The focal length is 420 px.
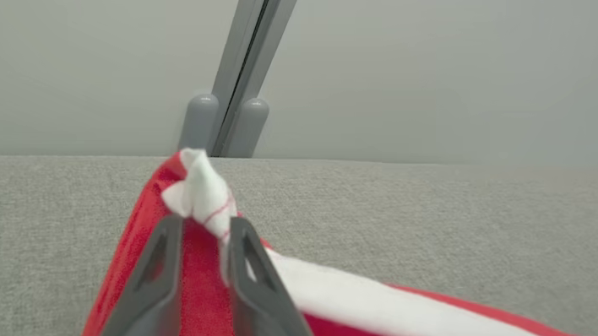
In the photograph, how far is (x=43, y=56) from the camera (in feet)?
1.270

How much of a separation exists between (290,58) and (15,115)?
322 mm

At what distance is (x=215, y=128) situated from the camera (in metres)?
0.521

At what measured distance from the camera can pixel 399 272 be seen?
20.9cm

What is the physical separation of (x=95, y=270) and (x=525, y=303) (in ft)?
0.685

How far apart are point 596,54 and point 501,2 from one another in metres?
0.222

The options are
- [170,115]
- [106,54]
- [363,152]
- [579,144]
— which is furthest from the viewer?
[579,144]

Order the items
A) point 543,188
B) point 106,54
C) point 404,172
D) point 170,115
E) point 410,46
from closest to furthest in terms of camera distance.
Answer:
point 404,172, point 543,188, point 106,54, point 170,115, point 410,46

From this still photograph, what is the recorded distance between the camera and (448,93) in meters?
0.639

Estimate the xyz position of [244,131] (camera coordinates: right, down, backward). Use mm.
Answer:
(-71, -47, -539)

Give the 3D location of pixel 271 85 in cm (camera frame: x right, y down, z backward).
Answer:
(-3.5, -10.1, -52.6)

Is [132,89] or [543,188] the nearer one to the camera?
[543,188]

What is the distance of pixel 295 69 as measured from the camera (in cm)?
52.4

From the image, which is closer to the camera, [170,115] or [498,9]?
[170,115]

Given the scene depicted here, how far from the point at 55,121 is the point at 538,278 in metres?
0.461

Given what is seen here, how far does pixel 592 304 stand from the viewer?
0.807 feet

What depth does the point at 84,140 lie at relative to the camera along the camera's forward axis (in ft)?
1.519

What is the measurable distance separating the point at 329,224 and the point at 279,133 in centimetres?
37.8

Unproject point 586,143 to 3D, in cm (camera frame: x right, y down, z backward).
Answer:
(51.0, -4.2, -84.2)

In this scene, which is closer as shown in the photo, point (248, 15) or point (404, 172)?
point (404, 172)

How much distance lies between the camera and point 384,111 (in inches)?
24.48

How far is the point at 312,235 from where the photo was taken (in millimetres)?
208

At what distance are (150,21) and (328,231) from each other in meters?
0.311
